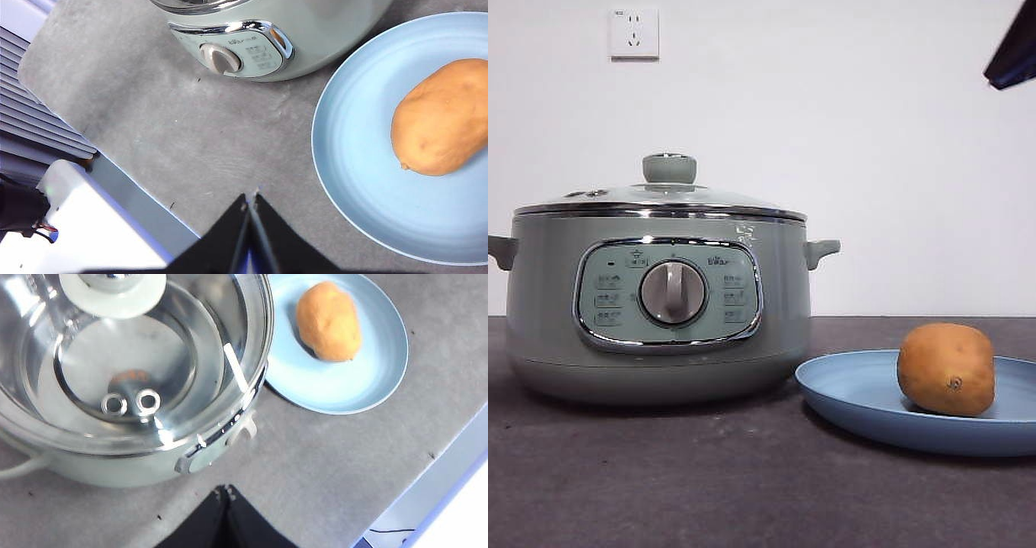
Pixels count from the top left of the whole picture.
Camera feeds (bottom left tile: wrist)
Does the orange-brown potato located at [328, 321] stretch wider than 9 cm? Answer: No.
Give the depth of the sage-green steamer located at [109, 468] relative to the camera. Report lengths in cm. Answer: 28.2 cm.
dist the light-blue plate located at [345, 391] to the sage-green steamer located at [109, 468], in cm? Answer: 29.1 cm.
